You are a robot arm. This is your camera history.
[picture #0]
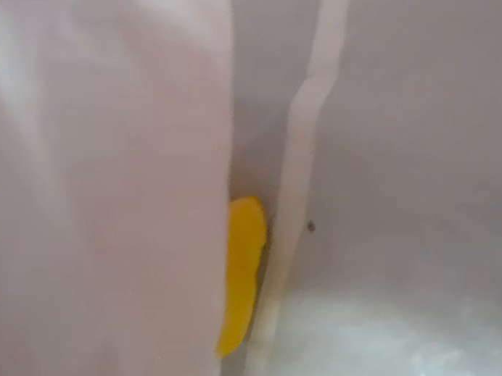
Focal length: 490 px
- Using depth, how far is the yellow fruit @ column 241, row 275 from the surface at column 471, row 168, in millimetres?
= 99
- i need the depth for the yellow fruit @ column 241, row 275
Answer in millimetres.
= 197
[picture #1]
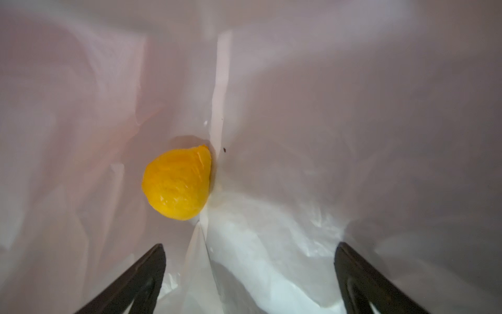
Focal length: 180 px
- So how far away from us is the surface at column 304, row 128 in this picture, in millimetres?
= 109
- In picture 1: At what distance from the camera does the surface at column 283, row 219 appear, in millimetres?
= 119
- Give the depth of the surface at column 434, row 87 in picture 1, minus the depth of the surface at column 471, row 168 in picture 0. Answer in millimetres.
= -59
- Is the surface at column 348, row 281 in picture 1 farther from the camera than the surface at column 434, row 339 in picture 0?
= no
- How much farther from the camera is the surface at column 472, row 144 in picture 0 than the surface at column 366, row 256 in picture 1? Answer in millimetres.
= 37
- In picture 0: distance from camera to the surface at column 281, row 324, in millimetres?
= 191
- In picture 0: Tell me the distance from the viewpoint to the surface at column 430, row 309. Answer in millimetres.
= 145
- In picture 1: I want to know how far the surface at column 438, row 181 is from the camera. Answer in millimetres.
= 77
